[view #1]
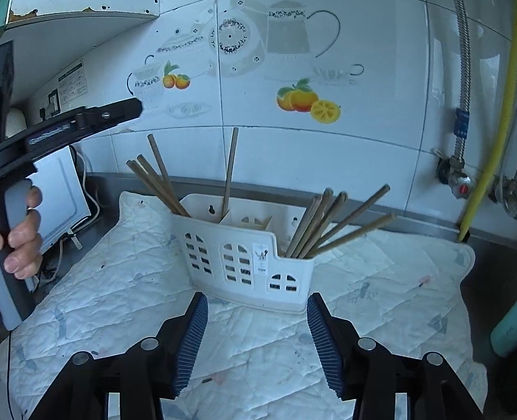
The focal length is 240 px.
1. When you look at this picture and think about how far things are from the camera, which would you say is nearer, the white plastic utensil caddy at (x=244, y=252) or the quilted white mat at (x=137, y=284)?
white plastic utensil caddy
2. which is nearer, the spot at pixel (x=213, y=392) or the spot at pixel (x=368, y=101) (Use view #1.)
spot at pixel (x=213, y=392)
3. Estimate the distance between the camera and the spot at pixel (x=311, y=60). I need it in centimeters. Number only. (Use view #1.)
31.0
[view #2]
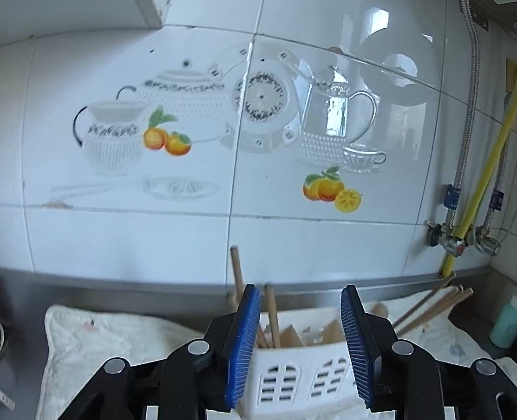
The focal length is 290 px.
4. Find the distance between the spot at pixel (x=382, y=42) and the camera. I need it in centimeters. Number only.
35.9
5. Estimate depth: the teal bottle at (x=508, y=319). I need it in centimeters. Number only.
39.9
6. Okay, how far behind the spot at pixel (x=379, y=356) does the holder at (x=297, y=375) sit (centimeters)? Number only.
20.3
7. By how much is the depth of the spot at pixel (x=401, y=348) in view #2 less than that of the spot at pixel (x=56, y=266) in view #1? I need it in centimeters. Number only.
34.6
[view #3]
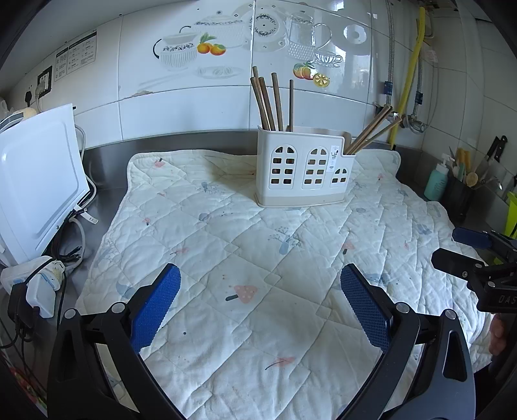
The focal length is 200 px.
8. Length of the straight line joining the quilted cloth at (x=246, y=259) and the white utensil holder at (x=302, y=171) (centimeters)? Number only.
18.2
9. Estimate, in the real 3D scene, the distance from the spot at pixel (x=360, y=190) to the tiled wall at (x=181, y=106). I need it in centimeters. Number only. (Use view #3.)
48.2
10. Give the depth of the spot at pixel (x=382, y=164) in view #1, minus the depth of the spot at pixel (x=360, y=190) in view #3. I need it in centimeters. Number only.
-11.4
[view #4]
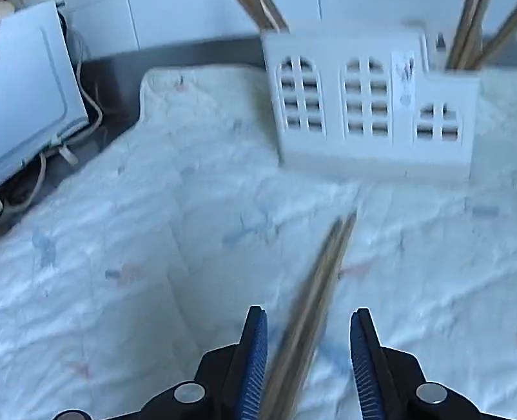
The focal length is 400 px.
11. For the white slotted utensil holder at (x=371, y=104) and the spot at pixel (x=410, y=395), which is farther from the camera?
white slotted utensil holder at (x=371, y=104)
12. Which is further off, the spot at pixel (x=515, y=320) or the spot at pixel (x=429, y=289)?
spot at pixel (x=429, y=289)
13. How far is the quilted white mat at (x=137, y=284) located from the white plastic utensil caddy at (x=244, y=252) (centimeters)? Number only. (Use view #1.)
22.9
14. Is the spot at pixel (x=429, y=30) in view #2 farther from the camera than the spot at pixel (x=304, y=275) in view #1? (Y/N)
Y
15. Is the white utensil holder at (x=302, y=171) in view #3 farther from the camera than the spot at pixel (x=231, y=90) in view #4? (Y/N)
N
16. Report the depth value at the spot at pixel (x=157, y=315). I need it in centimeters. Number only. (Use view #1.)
32.3
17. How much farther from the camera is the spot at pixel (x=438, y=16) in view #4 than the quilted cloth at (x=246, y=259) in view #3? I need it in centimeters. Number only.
13.0
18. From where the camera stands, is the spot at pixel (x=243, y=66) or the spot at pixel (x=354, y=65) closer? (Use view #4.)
spot at pixel (x=354, y=65)
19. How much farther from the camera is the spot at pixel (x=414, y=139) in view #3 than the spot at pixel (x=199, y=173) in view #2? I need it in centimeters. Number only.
16.0
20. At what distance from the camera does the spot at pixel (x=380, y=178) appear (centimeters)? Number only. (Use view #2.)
42.5
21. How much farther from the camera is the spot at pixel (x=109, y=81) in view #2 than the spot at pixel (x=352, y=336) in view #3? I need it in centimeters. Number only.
14.5
